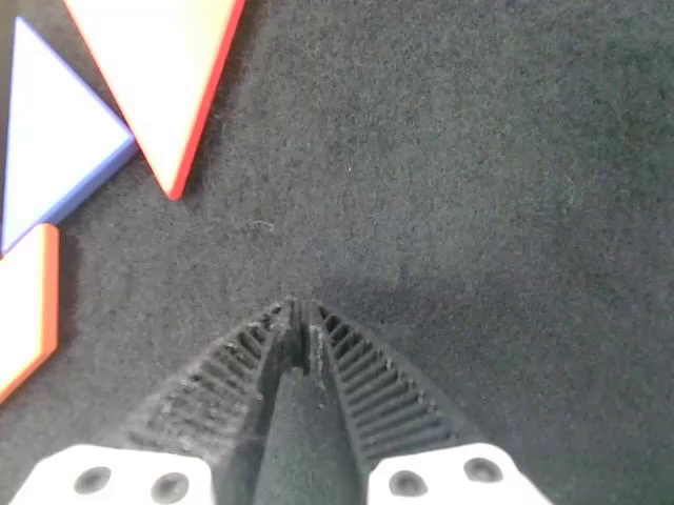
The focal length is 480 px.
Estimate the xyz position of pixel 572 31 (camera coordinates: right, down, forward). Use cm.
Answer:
(7.0, -6.2, 14.0)

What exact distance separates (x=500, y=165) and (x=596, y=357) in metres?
0.059

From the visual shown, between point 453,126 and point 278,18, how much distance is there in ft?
0.193

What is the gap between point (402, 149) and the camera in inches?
5.33

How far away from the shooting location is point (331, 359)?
103 millimetres

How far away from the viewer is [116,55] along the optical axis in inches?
5.27

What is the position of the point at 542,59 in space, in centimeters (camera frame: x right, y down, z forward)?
(6.1, -5.4, 13.9)

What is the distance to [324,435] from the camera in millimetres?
130

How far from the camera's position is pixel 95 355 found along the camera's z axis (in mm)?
129

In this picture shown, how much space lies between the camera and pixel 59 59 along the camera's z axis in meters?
0.132

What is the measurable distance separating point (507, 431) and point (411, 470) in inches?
2.70

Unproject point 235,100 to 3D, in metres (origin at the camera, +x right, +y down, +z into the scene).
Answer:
(-0.027, -0.041, 0.136)

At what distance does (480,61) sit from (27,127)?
127 millimetres

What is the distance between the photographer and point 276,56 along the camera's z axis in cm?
13.7

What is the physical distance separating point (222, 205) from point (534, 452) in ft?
0.357

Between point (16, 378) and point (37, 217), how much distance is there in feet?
0.140

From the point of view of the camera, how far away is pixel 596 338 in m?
0.133

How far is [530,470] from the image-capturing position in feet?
0.427
